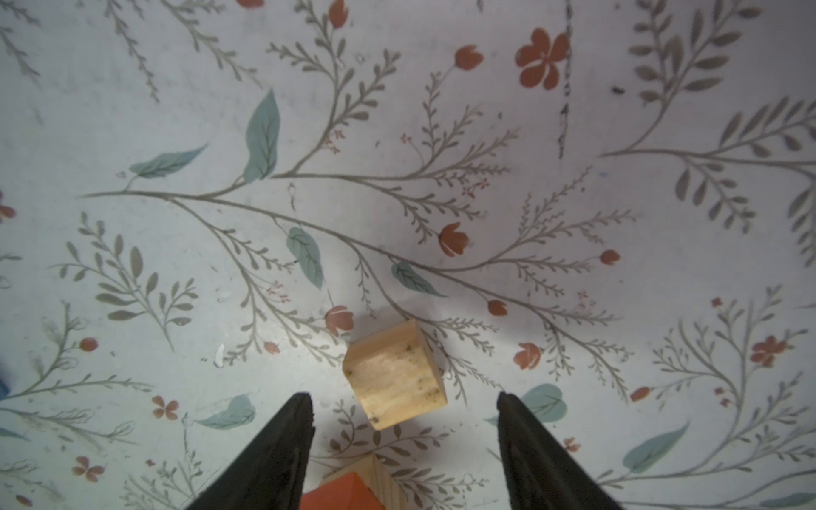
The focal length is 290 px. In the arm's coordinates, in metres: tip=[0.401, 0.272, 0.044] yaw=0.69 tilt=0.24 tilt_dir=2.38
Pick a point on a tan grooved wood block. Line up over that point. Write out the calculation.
Tan grooved wood block: pixel (389, 367)
Going straight down, the gripper lands at: (403, 390)
Offset right in the picture ≈ -0.005 m
Offset up in the picture ≈ 0.008 m
Picture right, in the arm's axes = (cos(yaw), sin(yaw)) = (cos(0.69), sin(0.69)) = (0.771, 0.637)
Picture up, in the arm's axes = (-sin(yaw), cos(yaw)) = (-0.637, 0.771)
Move = offset right × picture right + offset up × picture up = -0.005 × (0.771, 0.637) + 0.008 × (-0.637, 0.771) = (-0.009, 0.003) m
Target = tip + move = (0.401, 0.272) + (-0.009, 0.003) = (0.392, 0.275) m
Length of the move = √((-0.009)² + 0.003²) = 0.009 m
Lined up already (within 0.02 m)? 0.009 < 0.02, so yes
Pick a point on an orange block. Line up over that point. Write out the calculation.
Orange block: pixel (344, 494)
Going straight down, the gripper lands at: (403, 390)
Offset right in the picture ≈ -0.022 m
Offset up in the picture ≈ -0.038 m
Picture right, in the arm's axes = (cos(yaw), sin(yaw)) = (cos(0.69), sin(0.69)) = (0.771, 0.637)
Picture up, in the arm's axes = (-sin(yaw), cos(yaw)) = (-0.637, 0.771)
Move = offset right × picture right + offset up × picture up = -0.022 × (0.771, 0.637) + (-0.038) × (-0.637, 0.771) = (0.007, -0.043) m
Target = tip + move = (0.401, 0.272) + (0.007, -0.043) = (0.408, 0.229) m
Length of the move = √(0.007² + (-0.043)²) = 0.044 m
Lined up already (within 0.02 m)? 0.044 ≥ 0.02, so no
